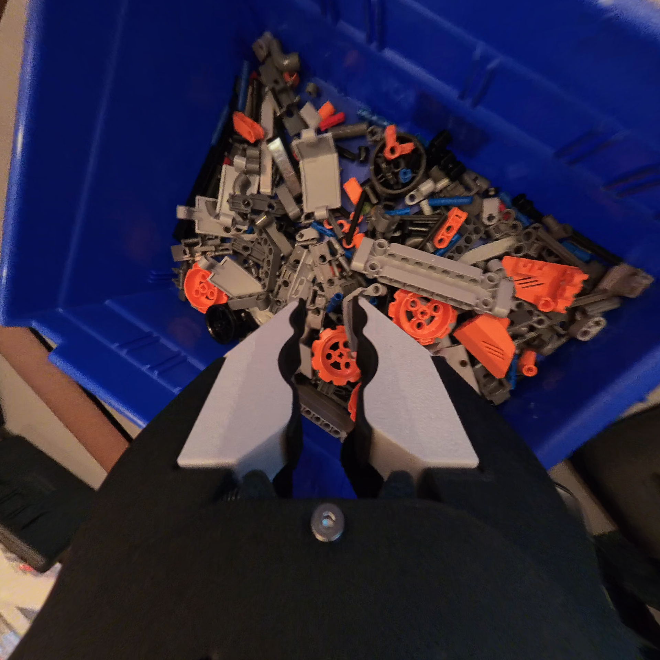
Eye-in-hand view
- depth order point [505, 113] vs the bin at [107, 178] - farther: bin at [107, 178]
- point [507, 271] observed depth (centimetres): 16.4
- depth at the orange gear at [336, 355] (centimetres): 18.6
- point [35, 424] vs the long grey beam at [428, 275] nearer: long grey beam at [428, 275]
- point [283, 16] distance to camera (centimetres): 13.8
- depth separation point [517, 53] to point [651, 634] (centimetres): 26.4
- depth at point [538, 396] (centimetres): 16.7
